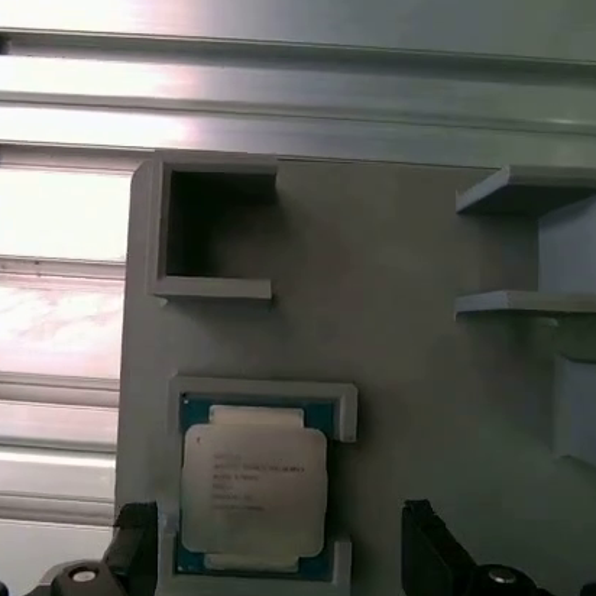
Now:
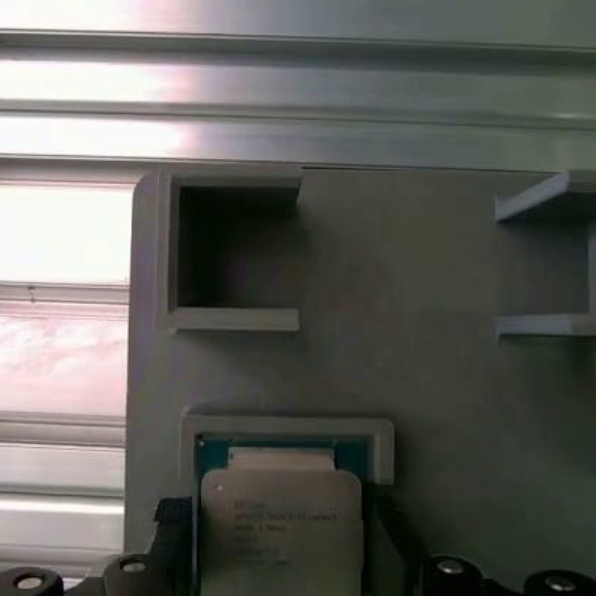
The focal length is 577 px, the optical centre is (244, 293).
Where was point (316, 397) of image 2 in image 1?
[290, 365]
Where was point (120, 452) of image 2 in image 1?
[114, 411]
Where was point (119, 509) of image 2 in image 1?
[111, 463]
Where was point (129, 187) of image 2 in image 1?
[129, 173]
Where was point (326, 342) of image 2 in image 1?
[301, 316]
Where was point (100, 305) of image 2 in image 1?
[99, 280]
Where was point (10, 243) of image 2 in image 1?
[20, 222]
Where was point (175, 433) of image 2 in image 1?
[164, 394]
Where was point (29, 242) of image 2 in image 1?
[37, 221]
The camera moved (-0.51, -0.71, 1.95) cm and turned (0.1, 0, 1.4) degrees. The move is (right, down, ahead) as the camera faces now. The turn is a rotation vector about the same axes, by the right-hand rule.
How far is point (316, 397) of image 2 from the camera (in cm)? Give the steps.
Match in image 1: (290, 365)
Lens distortion: small
Without the rotation = (290, 365) rotated by (-0.1, 0, -1.4) degrees = (292, 365)
Parallax in y = 365 - 397 = -32 px
Pixels from centre = 365 - 293 = 72 px
Depth = (focal length * move down - pixels from centre * move ahead) / parallax = (577 * (-0.71) - 72 * 1.95) / (-32) = (-409.67 - 140.4) / (-32) = -550.07 / (-32) = 17.2 cm
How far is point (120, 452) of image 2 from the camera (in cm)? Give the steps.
Match in image 1: (114, 411)
Lens distortion: small
Without the rotation = (114, 411) rotated by (-0.1, 0, -1.4) degrees = (117, 415)
Parallax in y = 415 - 452 = -37 px
Pixels from centre = 415 - 293 = 122 px
Depth = (focal length * move down - pixels from centre * move ahead) / parallax = (577 * (-0.71) - 122 * 1.95) / (-37) = (-409.67 - 237.9) / (-37) = -647.57 / (-37) = 17.5 cm
